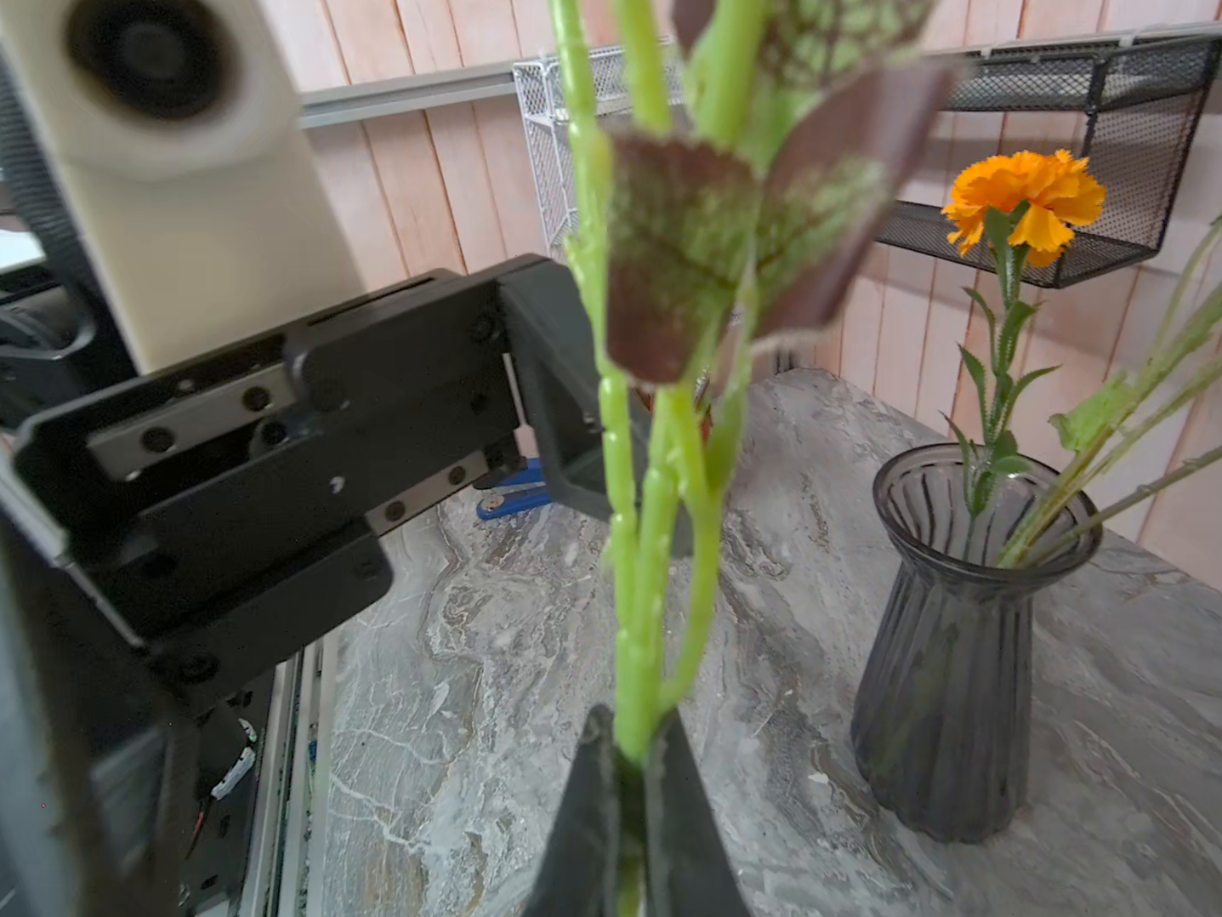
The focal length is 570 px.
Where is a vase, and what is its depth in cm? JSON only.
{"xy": [943, 696], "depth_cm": 29.9}
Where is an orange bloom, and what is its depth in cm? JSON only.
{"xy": [1051, 181], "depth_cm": 29.4}
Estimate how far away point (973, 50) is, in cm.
48.4
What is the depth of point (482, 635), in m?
0.545
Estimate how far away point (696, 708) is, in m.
0.452
